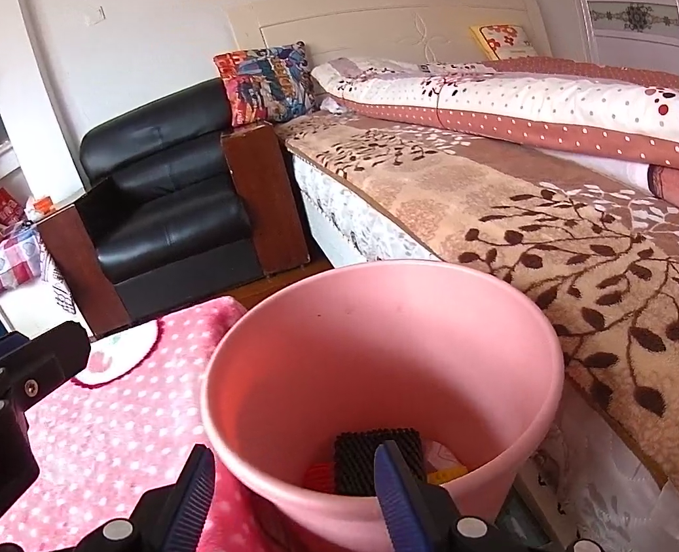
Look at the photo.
Give me the depth of the spot at (33,241). No need to be exact.
=> Roughly 46 inches.
What's farther from the viewpoint: the spot at (12,114) or the spot at (490,239)?
=> The spot at (12,114).
I'd like the distance from the camera to the spot at (88,380). No need to be exact.
=> Roughly 13 inches.
i need the depth for the spot at (463,418)
No need to be exact.
=> Roughly 14 inches.
How far are the spot at (33,241) and the spot at (88,380) from each other? No need to be exact.
=> Roughly 48 inches.
Which of these is closer to the viewer: the spot at (181,266) or the spot at (270,378)?
=> The spot at (270,378).
How far would I have to move to get from the spot at (12,114) to the spot at (181,266) in a straight line? No need to be exact.
=> Roughly 52 inches.
